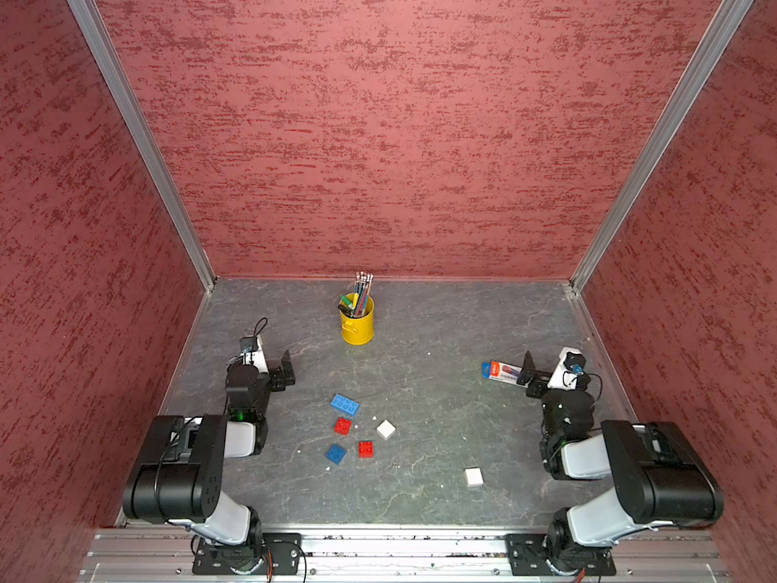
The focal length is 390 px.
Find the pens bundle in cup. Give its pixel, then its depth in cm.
(354, 305), 101.8 cm
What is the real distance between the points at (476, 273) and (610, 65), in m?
0.606
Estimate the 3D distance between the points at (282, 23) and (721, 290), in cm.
99.2
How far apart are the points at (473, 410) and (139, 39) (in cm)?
107.6
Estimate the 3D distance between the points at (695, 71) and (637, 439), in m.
0.780
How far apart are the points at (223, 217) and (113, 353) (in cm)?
46.9
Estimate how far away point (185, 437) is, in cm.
52.5
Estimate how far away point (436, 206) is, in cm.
105.3
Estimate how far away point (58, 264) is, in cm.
67.5
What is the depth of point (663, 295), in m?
0.914
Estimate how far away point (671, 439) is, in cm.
50.8
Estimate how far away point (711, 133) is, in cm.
77.8
